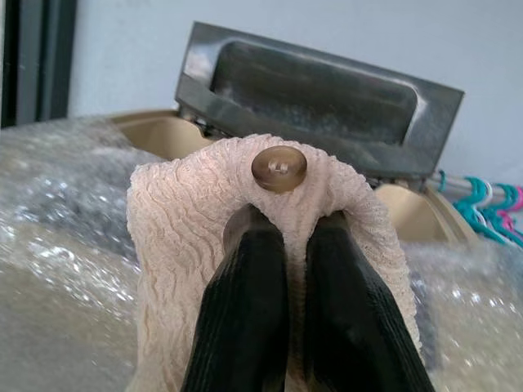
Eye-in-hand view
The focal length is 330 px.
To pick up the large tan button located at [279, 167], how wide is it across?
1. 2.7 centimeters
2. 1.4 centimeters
2
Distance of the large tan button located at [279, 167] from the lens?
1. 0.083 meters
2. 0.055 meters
1
